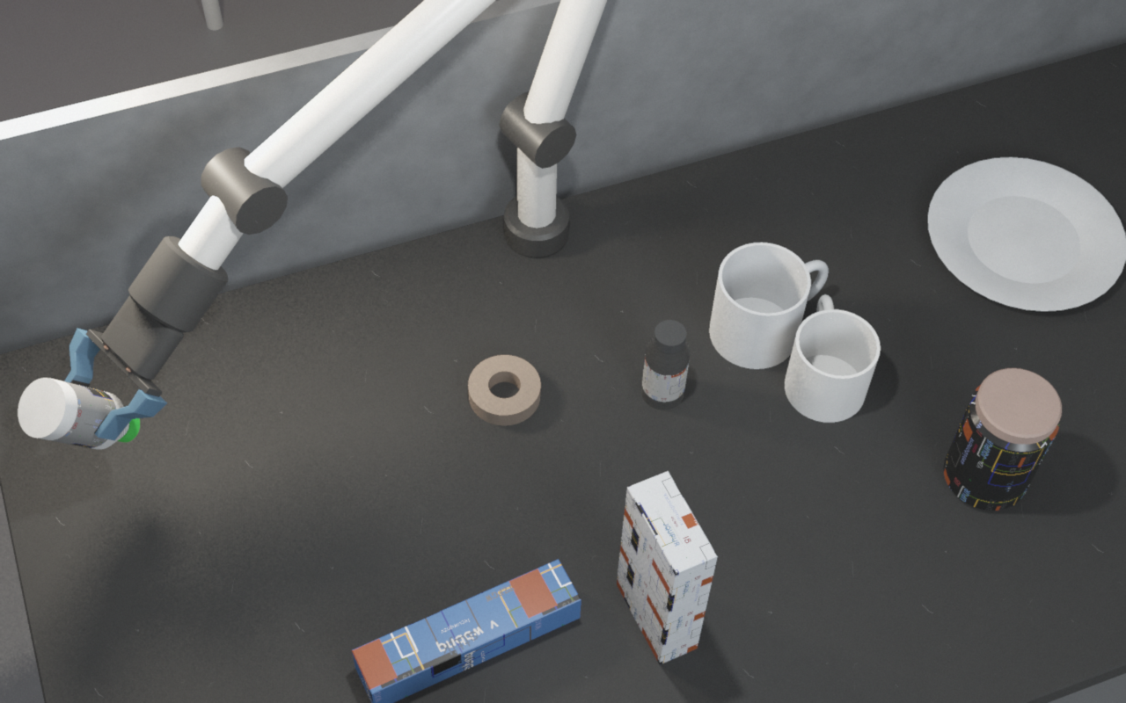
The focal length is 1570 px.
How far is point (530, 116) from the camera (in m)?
1.514
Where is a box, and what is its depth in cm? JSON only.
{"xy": [664, 567], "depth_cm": 127.3}
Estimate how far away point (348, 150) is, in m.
1.544
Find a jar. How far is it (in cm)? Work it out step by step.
Location: (1003, 438)
Edges: (962, 419), (1042, 459)
Size in the image = sqrt((1042 - 962)^2 + (459 - 419)^2) = 89 px
Actual size ≈ 7.9 cm
Distance from the camera = focal length * actual size / size in the image = 1570 * 7.9 / 89 = 139.4 cm
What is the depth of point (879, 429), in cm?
154.3
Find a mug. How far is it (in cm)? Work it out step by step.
Location: (761, 291)
Edges: (740, 366), (782, 247)
Size in the image = sqrt((782 - 740)^2 + (366 - 247)^2) = 126 px
Actual size ≈ 12.6 cm
Distance from the camera = focal length * actual size / size in the image = 1570 * 12.6 / 126 = 157.0 cm
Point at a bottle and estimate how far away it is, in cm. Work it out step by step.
Location: (69, 414)
Edges: (73, 443), (85, 387)
Size in the image = sqrt((85 - 73)^2 + (443 - 387)^2) = 57 px
Actual size ≈ 5.0 cm
Distance from the camera = focal length * actual size / size in the image = 1570 * 5.0 / 57 = 137.7 cm
